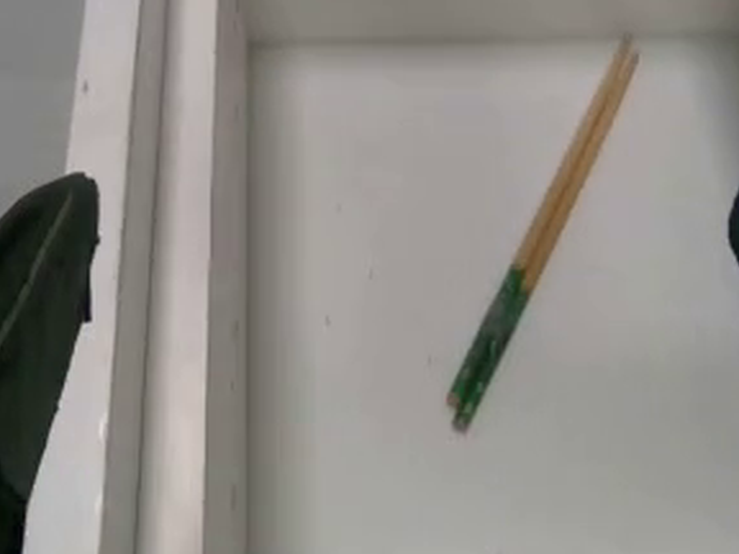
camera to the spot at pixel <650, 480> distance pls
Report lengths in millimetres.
376 millimetres.

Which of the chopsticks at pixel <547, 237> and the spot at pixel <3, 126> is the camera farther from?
The spot at pixel <3, 126>.

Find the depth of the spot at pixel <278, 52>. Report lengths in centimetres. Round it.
44 centimetres.

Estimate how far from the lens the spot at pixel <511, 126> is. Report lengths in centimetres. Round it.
45 centimetres.

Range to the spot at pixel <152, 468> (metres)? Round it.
0.23 metres.

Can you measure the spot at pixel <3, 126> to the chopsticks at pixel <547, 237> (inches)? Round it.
27 inches.

